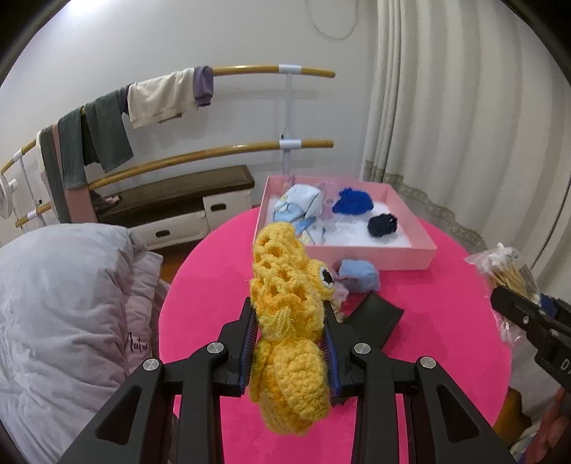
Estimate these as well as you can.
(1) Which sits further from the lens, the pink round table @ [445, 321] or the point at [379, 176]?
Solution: point at [379, 176]
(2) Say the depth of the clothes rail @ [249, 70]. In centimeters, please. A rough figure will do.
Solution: 99
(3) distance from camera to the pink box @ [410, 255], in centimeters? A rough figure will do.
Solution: 30
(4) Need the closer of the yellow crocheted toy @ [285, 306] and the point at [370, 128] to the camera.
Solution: yellow crocheted toy @ [285, 306]
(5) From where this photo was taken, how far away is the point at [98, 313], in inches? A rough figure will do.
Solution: 12
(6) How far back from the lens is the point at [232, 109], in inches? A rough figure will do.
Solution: 51
